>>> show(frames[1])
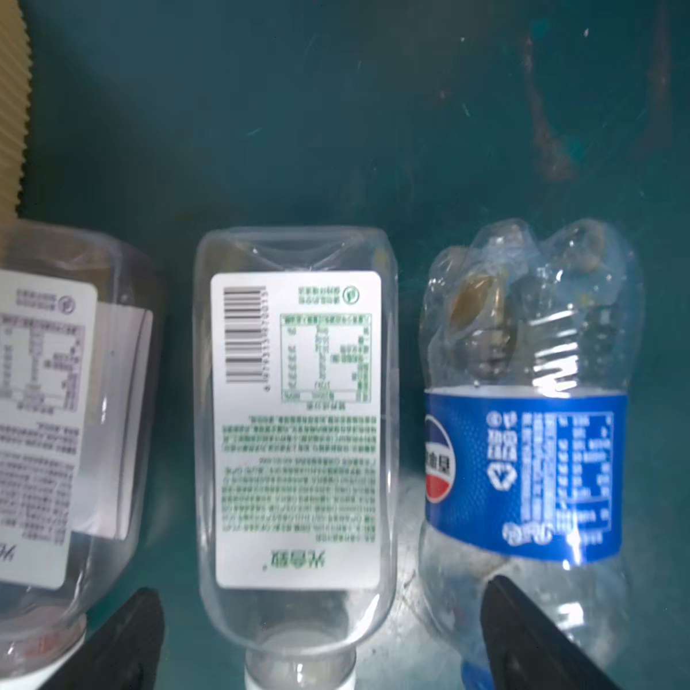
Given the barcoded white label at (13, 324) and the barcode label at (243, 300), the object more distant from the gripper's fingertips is the barcoded white label.
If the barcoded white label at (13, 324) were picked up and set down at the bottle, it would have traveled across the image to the right.
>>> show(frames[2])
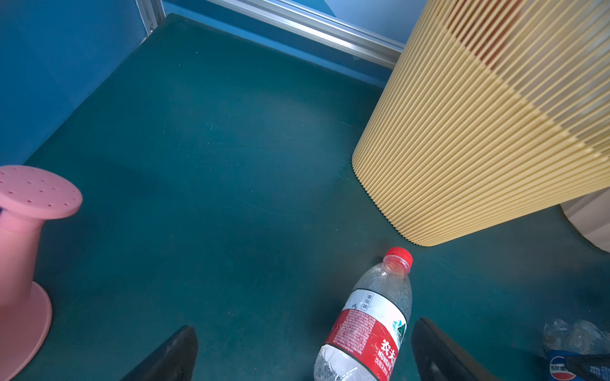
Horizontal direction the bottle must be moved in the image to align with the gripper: left.
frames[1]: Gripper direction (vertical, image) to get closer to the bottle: up.
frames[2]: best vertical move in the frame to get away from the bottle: up
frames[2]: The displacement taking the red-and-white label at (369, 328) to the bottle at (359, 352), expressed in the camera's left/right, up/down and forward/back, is 0.013m left, 0.012m down and 0.012m back.
